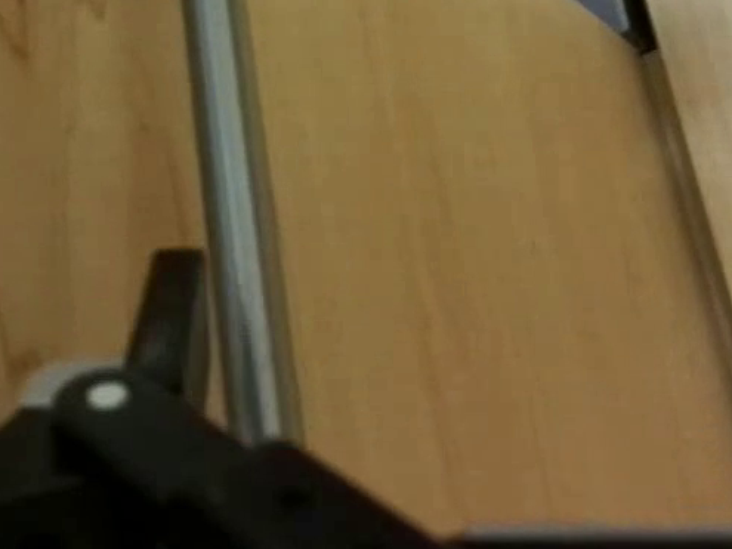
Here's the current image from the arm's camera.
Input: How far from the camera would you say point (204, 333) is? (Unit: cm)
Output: 14.6
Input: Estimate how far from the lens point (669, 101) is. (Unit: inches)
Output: 21.6
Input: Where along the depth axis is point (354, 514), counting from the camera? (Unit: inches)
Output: 3.6
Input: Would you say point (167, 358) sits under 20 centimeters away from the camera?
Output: yes
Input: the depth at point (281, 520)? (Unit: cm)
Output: 9.1
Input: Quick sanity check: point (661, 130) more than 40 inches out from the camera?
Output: no
